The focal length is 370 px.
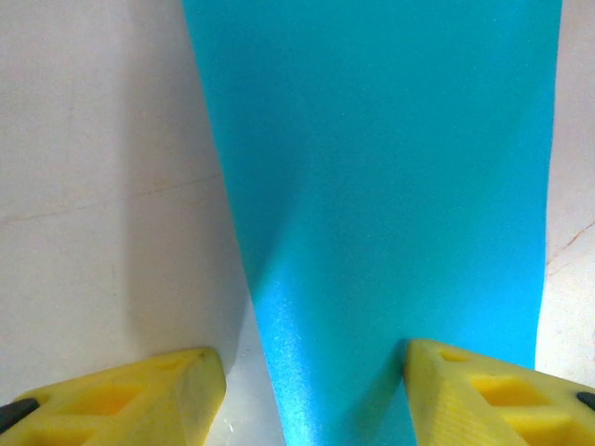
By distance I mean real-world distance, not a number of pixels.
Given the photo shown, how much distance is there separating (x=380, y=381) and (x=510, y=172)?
6.7 cm

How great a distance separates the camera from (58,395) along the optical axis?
0.216 feet

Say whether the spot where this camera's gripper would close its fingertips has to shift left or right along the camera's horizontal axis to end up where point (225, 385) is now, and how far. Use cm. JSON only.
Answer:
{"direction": "left", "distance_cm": 2.0}

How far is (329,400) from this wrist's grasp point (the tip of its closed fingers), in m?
0.015

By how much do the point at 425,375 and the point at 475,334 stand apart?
0.126ft

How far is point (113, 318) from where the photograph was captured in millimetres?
80

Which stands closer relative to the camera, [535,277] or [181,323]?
[181,323]

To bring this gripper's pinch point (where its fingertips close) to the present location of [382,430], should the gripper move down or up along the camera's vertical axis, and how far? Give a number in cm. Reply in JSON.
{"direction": "down", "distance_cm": 2.7}

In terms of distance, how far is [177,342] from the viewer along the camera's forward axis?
8.6cm

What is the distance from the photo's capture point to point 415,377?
0.086 metres

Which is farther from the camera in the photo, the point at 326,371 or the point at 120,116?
the point at 326,371

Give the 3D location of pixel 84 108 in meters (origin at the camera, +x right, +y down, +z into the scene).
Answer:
(-0.040, -0.021, 0.068)

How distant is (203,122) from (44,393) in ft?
0.193

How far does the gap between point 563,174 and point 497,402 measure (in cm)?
7.0

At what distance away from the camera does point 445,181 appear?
9.0cm

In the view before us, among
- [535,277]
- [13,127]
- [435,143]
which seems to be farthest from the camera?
[535,277]

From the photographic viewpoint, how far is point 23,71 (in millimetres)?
63

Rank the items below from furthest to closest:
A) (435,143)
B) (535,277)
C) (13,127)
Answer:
(535,277)
(435,143)
(13,127)

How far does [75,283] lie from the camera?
7.6 cm

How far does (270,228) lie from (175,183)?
22mm

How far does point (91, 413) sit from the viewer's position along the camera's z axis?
6.5 centimetres

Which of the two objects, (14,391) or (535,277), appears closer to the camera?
(14,391)

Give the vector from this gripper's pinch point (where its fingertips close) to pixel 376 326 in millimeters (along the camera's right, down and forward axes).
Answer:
(19, -8, 2)

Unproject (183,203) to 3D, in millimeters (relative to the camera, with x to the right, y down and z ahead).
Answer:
(-24, -4, 77)

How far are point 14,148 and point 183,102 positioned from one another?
1.24 inches

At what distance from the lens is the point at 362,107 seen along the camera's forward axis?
0.079 metres

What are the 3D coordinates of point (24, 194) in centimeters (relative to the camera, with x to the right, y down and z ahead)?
(-5.2, -0.5, 6.9)
